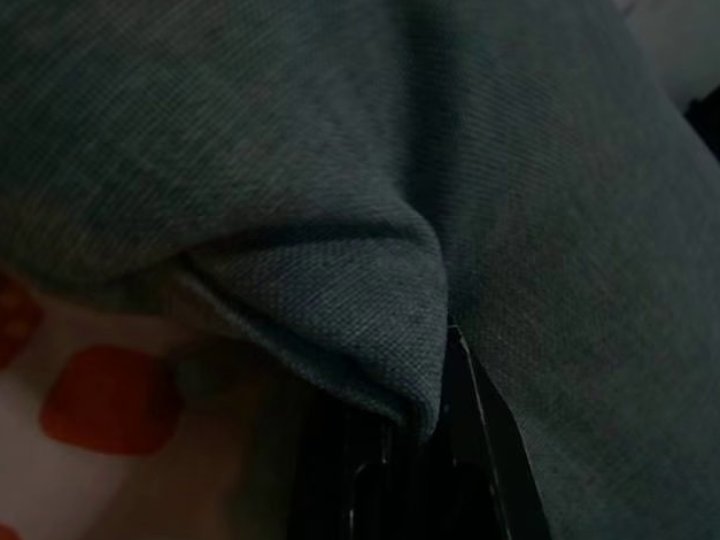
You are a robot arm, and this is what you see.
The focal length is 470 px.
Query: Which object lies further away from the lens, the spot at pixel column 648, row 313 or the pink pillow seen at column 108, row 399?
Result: The spot at pixel column 648, row 313 is the farther one.
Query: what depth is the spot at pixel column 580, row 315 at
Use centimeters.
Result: It's 10.5 cm away.
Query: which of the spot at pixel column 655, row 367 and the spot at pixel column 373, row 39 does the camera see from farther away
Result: The spot at pixel column 655, row 367 is further away.
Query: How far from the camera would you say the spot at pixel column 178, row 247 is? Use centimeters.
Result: Depth: 6.3 cm.
